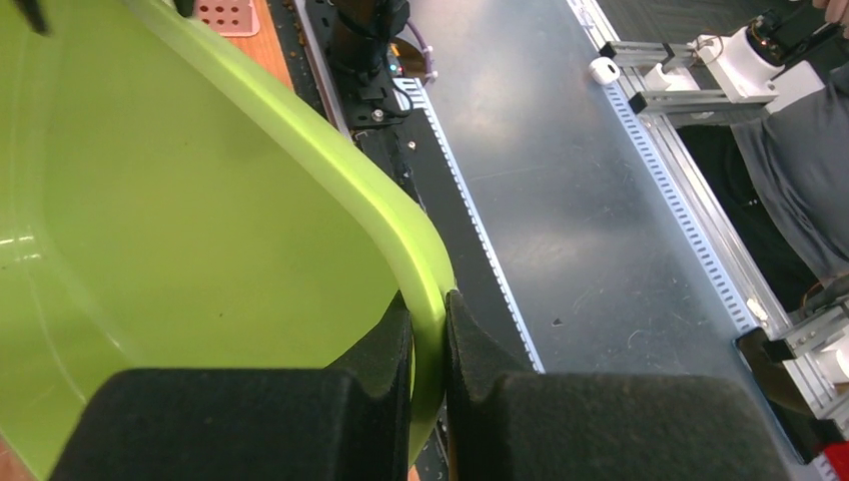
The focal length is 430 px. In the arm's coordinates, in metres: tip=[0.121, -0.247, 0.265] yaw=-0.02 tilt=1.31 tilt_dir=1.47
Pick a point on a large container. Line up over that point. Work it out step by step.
Large container: pixel (216, 243)
Spot straight below the gripper: (430, 298)
Error right in the picture ~ -0.081 m
Error up in the picture ~ 0.030 m
Picture right, in the arm's axes = (cos(yaw), sin(yaw)) = (cos(-0.02), sin(-0.02)) = (1.000, -0.020)
Picture up, in the arm's axes = (-sin(yaw), cos(yaw)) = (0.020, 1.000)
Move = error right * picture right + error up * picture up = -0.081 * (1.000, -0.020) + 0.030 * (0.020, 1.000) = (-0.080, 0.032) m
Goal = tip + move = (0.121, -0.247) + (-0.080, 0.032) = (0.041, -0.215) m
Length of the move = sqrt((-0.080)**2 + 0.032**2) = 0.086 m
Lined up before the move (within 0.02 m)? 0.086 >= 0.02, so no
